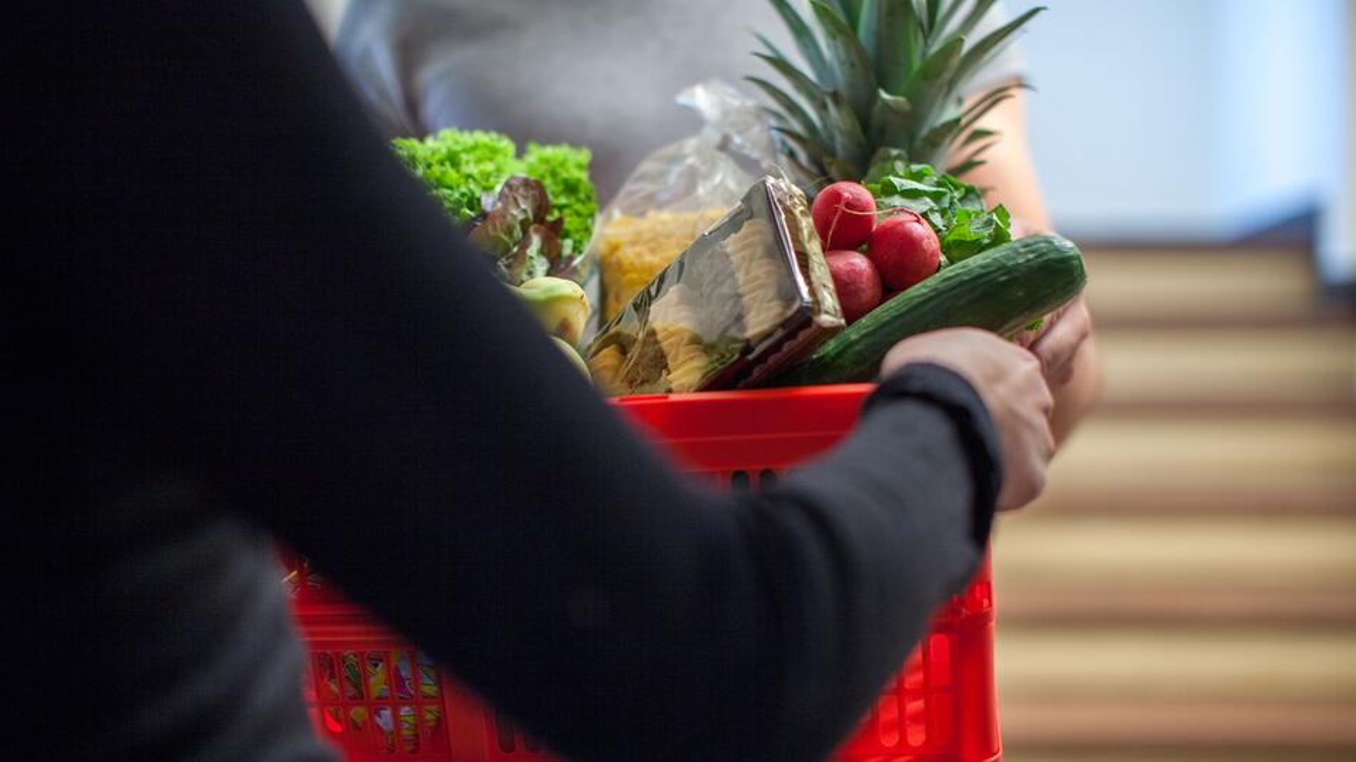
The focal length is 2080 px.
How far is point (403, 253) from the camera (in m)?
0.97
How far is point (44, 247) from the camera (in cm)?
94.7
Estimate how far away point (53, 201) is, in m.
0.94
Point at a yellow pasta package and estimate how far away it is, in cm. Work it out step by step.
Location: (678, 194)
Edges: (587, 337), (755, 103)
Size in the image = sqrt((755 - 587)**2 + (337 - 103)**2) = 288 px
Physical size ~ 22.4 cm
Depth = focal length * physical size / size in the image = 2080 * 22.4 / 288 = 161.8 cm
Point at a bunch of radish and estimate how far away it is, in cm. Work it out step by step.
Location: (881, 244)
Edges: (817, 196), (911, 286)
Size in the image = sqrt((911 - 817)**2 + (286 - 196)**2) = 130 px
Physical size ~ 8.4 cm
Depth = focal length * physical size / size in the image = 2080 * 8.4 / 130 = 134.4 cm
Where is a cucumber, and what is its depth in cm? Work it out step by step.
Location: (954, 304)
Edges: (777, 381), (1082, 256)
Size in the image = sqrt((1082 - 777)**2 + (381 - 256)**2) = 330 px
Physical size ~ 20.3 cm
Depth = focal length * physical size / size in the image = 2080 * 20.3 / 330 = 128.0 cm
